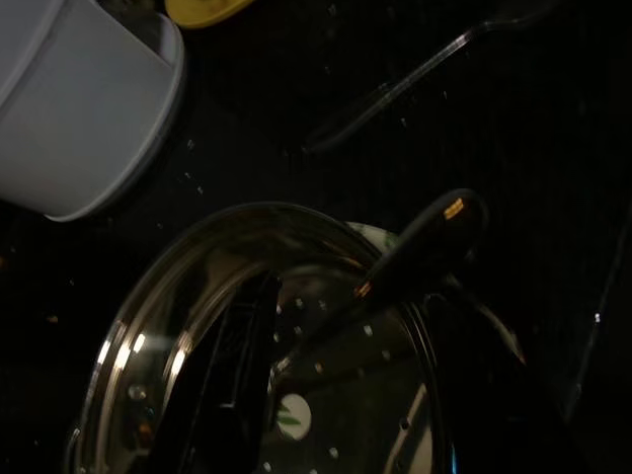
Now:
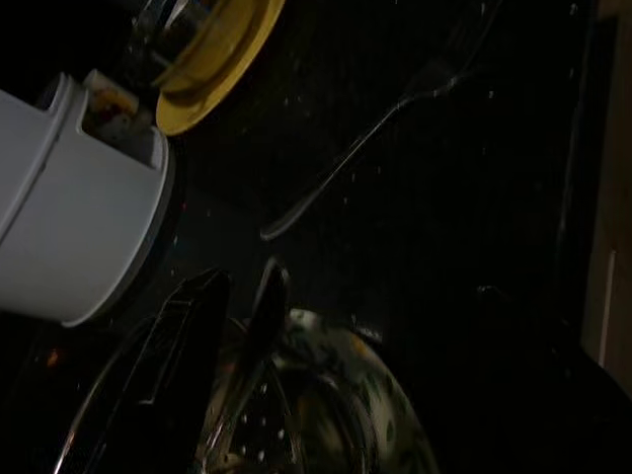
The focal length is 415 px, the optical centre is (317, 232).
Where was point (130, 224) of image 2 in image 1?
[139, 118]
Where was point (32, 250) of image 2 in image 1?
[34, 131]
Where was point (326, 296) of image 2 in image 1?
[377, 213]
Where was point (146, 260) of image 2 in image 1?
[152, 160]
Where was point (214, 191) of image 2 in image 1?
[239, 96]
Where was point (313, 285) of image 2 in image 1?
[362, 201]
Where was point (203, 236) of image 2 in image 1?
[226, 141]
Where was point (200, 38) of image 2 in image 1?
out of view
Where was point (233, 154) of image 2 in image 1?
[264, 58]
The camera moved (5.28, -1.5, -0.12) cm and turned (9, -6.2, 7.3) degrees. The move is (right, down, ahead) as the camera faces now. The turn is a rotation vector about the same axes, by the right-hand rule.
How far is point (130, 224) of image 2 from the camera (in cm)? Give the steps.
Match in image 1: (139, 118)
Lens distortion: small
Corrected for the turn = (139, 118) rotated by (-9, 6.2, -7.3) degrees = (186, 208)
Shift in x = 186 − 130 = 56 px
Pixels from centre = 186 − 317 = -131 px
Depth = (focal length × move right − pixels from centre × move ahead) / shift = (415 × 5.28 − (-131) × (-0.12)) / 56 = (2191.2 − 15.72) / 56 = 2175.48 / 56 = 38.8 cm
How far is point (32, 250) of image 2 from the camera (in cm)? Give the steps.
Match in image 1: (34, 131)
Lens distortion: small
Corrected for the turn = (34, 131) rotated by (-9, 6.2, -7.3) degrees = (94, 233)
Shift in x = 94 − 32 = 62 px
Pixels from centre = 94 − 317 = -223 px
Depth = (focal length × move right − pixels from centre × move ahead) / shift = (415 × 5.28 − (-223) × (-0.12)) / 62 = (2191.2 − 26.76) / 62 = 2164.44 / 62 = 34.9 cm
